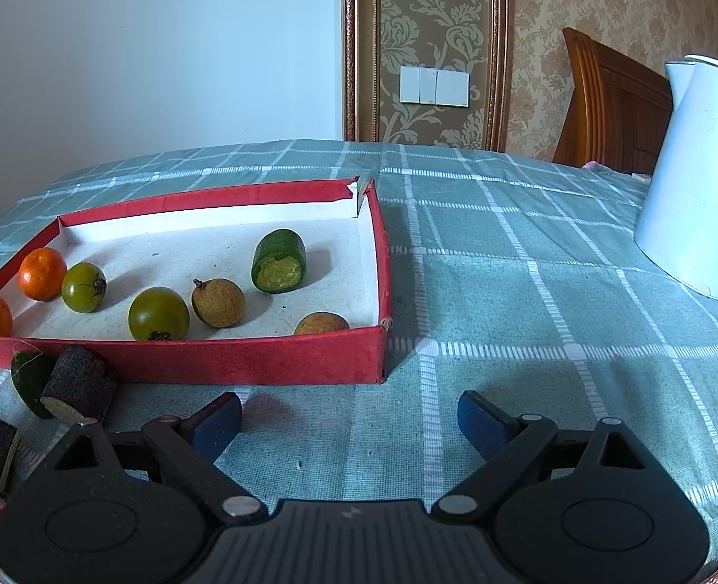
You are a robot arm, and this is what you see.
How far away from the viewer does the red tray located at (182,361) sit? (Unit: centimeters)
14.9
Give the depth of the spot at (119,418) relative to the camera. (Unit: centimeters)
14.2
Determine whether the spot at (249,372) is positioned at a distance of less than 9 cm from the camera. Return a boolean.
False
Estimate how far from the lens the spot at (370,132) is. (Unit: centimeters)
78.8
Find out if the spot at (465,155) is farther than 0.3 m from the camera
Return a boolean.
True
